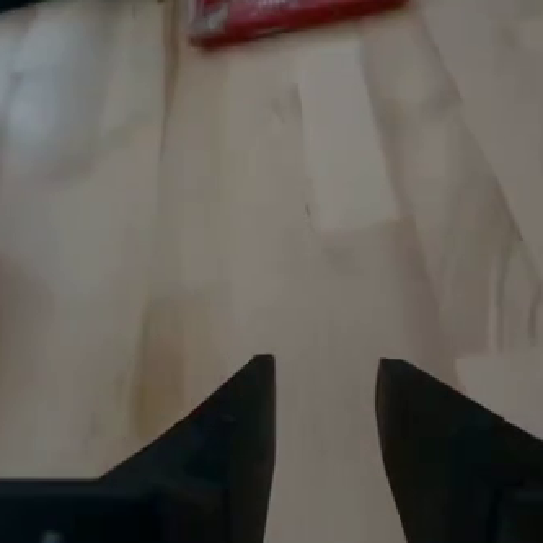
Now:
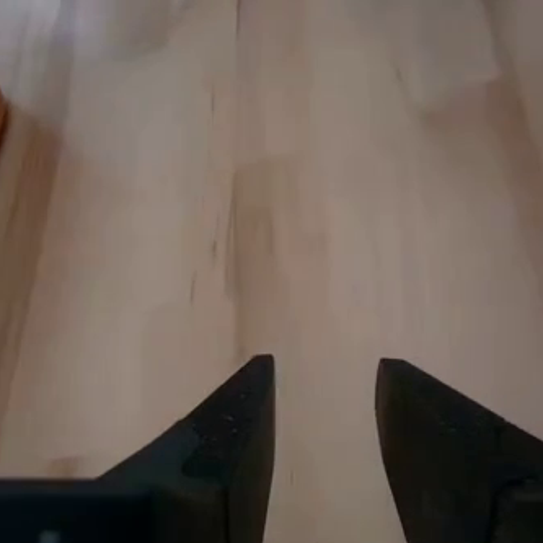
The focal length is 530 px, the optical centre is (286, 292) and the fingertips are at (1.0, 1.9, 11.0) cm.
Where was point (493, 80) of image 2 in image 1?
[393, 221]
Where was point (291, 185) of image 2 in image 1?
[201, 318]
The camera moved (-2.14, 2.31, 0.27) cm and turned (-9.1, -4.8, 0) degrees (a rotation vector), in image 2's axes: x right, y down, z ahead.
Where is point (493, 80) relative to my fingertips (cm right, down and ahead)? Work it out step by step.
Match in image 1: (393, 221)
Lens distortion: small
Corrected for the turn = (393, 221) rotated by (9.1, 4.8, 0) degrees = (445, 130)
Parallax in y = 130 - 80 = 50 px
Pixels from centre = 130 - 292 = -162 px
Depth = (focal length * move down - pixels from centre * move ahead) / parallax = (530 * 2.31 - (-162) * 0.27) / 50 = (1224.3 - (-43.74)) / 50 = 1268.04 / 50 = 25.4 cm
Right of the camera = (x - centre x) * depth / focal length = (493 - 286) * 25.4 / 530 = 9.9 cm
Down from the camera = (y - centre y) * depth / focal length = (80 - 292) * 25.4 / 530 = -10.2 cm
Offset = (right, down, depth) - fingertips = (9.9, -10.2, 25.4) - (1.0, 1.9, 11.0) = (8.9, -12.1, 14.4) cm
If I closed now, would that point be between the fingertips? no
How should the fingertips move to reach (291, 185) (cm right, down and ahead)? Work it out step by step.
Match in image 1: (201, 318)
Lens distortion: small
Corrected for the turn = (201, 318) rotated by (9.1, 4.8, 0) degrees = (246, 234)
Parallax in y = 234 - 185 = 49 px
Pixels from centre = 234 - 292 = -58 px
Depth = (focal length * move down - pixels from centre * move ahead) / parallax = (530 * 2.31 - (-58) * 0.27) / 49 = (1224.3 - (-15.66)) / 49 = 1239.96 / 49 = 25.3 cm
Right of the camera = (x - centre x) * depth / focal length = (291 - 286) * 25.3 / 530 = 0.2 cm
Down from the camera = (y - centre y) * depth / focal length = (185 - 292) * 25.3 / 530 = -5.1 cm
Offset = (right, down, depth) - fingertips = (0.2, -5.1, 25.3) - (1.0, 1.9, 11.0) = (-0.8, -7.0, 14.3) cm
If I closed now, would that point be between the fingertips? no
